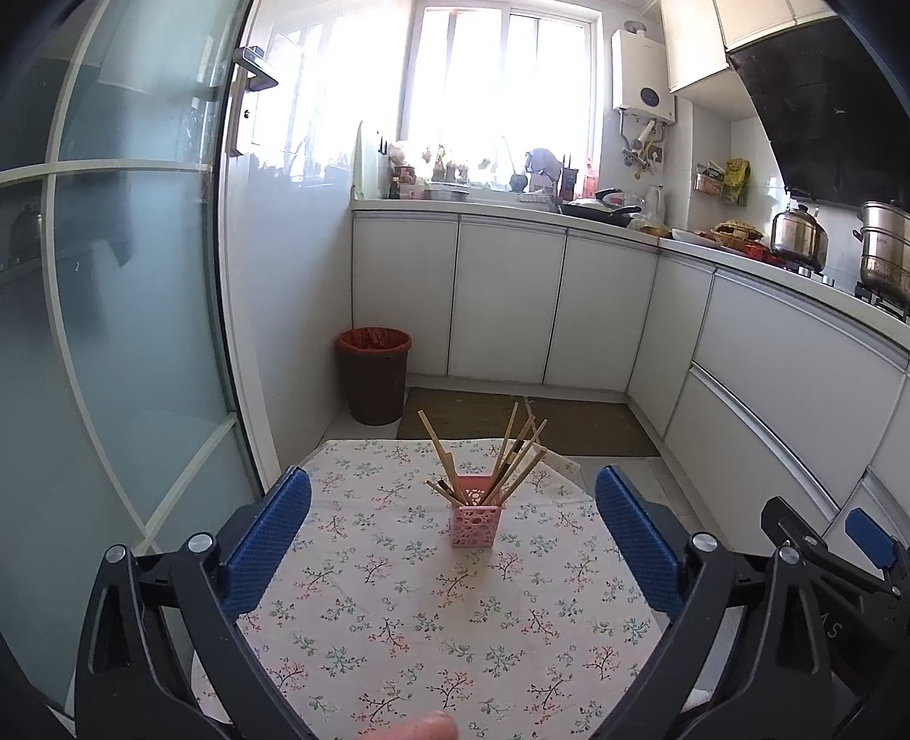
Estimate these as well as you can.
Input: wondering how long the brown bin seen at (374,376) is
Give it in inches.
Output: Somewhere around 14.5 in.
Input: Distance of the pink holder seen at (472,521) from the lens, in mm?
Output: 481 mm or so.
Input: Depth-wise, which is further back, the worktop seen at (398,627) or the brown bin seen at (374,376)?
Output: The farther one is the brown bin.
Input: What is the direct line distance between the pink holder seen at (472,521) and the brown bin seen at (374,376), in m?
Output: Around 0.755 m, point to point.
